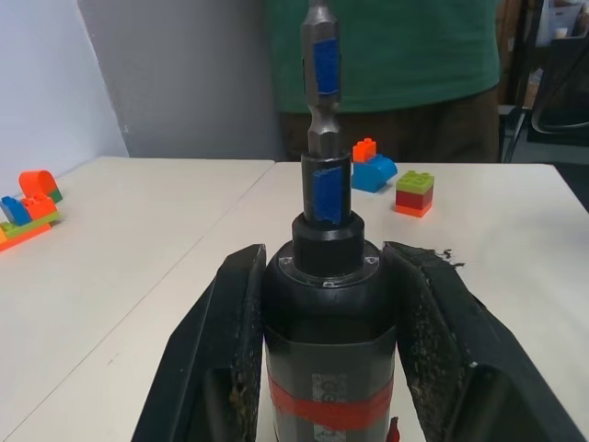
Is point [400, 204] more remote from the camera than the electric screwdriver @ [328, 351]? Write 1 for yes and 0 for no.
1
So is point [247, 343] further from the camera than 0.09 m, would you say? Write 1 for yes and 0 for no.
0
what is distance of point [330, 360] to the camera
7.8 cm
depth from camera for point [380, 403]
9.0 cm
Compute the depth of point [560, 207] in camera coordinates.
37.6 cm
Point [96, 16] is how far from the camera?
68.7 cm
